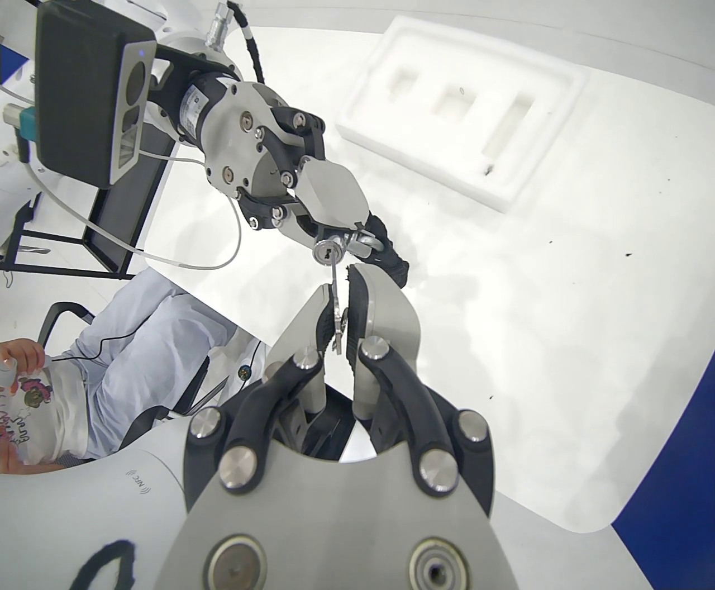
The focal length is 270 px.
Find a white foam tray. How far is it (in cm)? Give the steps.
Position in the image: (467, 109)
Edge pixels: (426, 176), (491, 37)
Apparent size = sqrt((491 - 426)^2 + (176 - 37)^2) = 153 px
True size: about 22.2 cm
Distance from the camera = focal length * true size / apparent size = 270 * 22.2 / 153 = 39.2 cm
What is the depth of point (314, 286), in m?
0.478
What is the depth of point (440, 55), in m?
0.389
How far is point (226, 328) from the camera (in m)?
0.808
